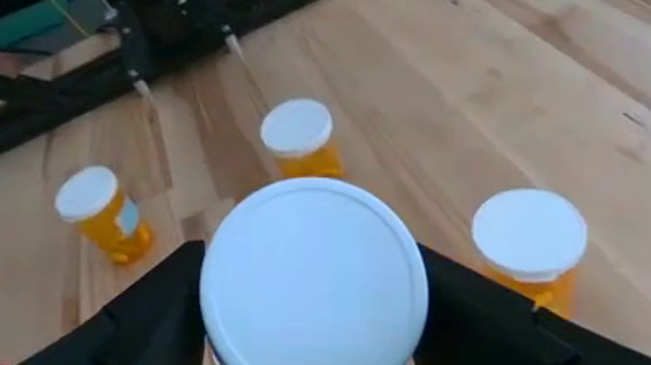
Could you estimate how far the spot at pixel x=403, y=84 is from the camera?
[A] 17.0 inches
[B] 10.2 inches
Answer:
A
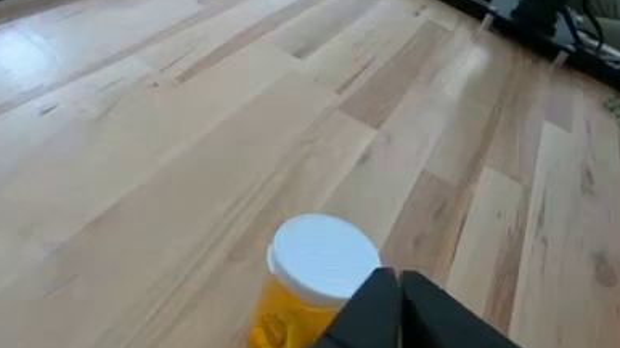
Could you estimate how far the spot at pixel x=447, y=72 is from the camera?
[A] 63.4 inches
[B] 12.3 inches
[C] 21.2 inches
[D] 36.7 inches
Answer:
C
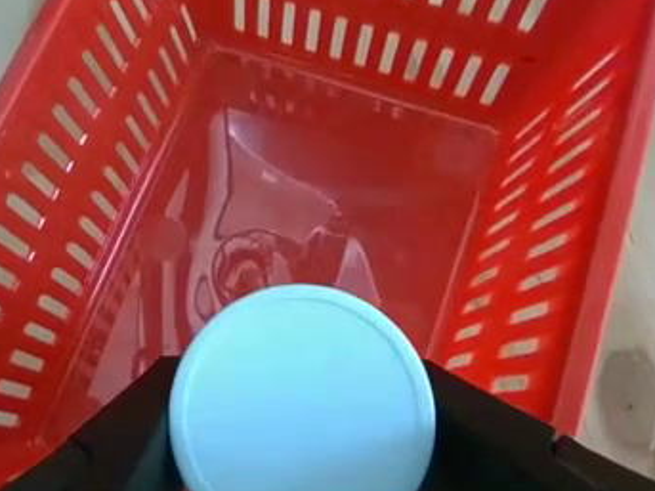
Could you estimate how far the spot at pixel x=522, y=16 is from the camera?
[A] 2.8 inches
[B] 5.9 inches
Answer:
B
